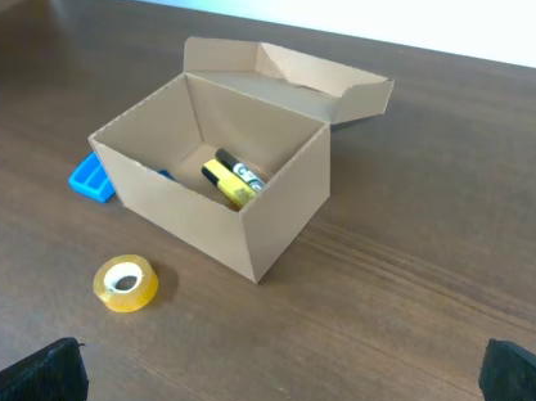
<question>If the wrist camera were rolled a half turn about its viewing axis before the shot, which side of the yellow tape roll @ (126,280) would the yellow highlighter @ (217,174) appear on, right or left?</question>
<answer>Left</answer>
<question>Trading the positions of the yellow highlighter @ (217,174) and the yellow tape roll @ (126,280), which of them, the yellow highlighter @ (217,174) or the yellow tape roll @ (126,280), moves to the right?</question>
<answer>The yellow tape roll</answer>
